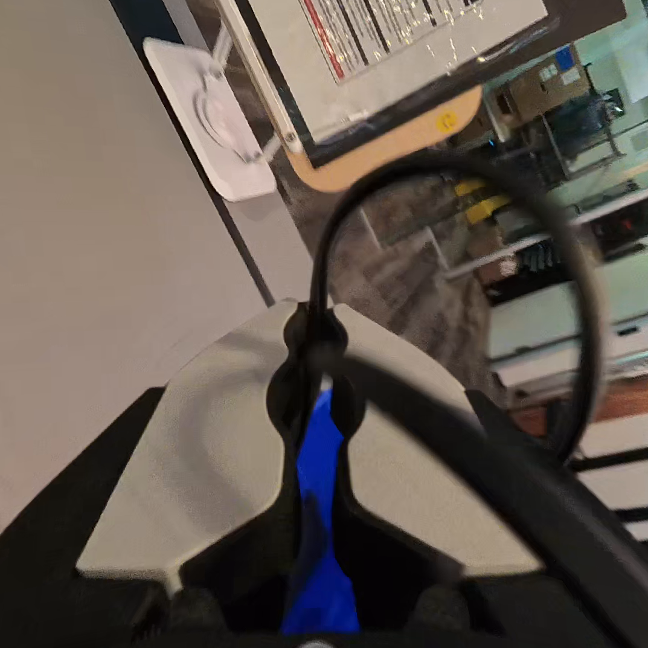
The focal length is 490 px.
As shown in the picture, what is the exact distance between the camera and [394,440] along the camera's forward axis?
0.084 metres

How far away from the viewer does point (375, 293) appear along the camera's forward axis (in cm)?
281.5

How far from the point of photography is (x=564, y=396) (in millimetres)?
2594

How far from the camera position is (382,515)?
0.231 ft

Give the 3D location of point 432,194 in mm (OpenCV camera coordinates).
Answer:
(1055, -1262, 4773)

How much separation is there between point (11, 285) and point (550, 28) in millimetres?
582

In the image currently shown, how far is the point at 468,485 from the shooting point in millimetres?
76

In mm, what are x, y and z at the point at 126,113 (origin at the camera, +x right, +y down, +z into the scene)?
(-226, -241, 561)

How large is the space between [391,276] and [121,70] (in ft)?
8.637

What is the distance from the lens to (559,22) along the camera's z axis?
1.711 ft

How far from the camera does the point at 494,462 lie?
3.08 inches

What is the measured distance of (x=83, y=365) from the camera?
41.4cm

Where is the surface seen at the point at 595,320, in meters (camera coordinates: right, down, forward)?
(0.044, -0.001, 0.079)

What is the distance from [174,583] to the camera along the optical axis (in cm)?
6.2

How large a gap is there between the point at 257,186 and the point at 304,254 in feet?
0.427
